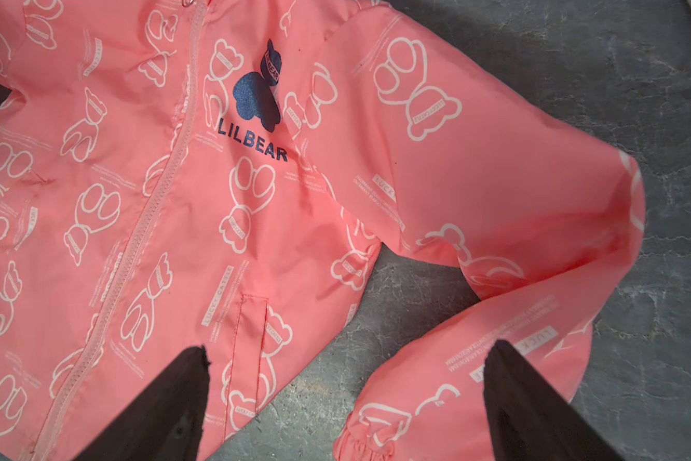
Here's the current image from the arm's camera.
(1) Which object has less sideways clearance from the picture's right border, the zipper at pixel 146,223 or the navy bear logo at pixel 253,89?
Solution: the navy bear logo
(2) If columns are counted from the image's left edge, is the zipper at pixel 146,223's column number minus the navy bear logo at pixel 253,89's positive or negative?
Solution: negative
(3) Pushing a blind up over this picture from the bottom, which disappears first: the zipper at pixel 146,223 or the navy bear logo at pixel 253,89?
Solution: the zipper
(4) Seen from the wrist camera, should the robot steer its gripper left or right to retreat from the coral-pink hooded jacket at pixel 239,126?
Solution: right
